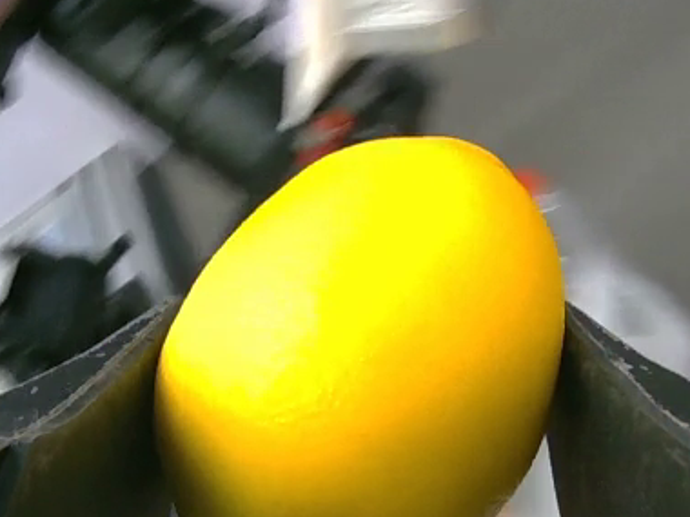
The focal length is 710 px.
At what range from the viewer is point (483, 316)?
0.348ft

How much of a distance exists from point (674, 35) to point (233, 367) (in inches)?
19.42

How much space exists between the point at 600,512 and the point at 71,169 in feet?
2.46

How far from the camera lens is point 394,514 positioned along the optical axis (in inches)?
4.02

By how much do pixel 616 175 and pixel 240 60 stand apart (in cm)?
29.3

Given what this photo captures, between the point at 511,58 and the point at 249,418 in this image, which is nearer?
the point at 249,418

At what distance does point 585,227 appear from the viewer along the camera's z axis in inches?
17.65

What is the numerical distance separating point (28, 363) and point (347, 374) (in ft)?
1.33

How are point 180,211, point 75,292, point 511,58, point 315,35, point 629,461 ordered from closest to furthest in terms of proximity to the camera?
point 629,461
point 315,35
point 75,292
point 511,58
point 180,211

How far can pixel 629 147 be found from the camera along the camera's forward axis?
0.46 meters

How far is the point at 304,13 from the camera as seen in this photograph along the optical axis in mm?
209

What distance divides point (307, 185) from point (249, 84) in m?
0.14

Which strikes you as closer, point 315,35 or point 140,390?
point 140,390

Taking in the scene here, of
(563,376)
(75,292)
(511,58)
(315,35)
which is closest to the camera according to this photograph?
(563,376)

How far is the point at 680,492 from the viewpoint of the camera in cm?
8.0

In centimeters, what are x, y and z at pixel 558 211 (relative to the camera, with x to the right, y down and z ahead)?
(14.2, -3.1, 46.5)

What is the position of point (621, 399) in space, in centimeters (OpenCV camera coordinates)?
(3.9, 2.0, 9.8)

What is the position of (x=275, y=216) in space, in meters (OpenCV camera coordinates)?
(-0.011, -0.007, 0.117)

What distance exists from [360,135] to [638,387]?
0.503 feet

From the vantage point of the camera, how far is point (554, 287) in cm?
12.0

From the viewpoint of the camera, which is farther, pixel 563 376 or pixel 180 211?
pixel 180 211

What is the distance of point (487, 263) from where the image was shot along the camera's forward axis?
4.32 inches

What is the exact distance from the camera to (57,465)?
8.4 cm
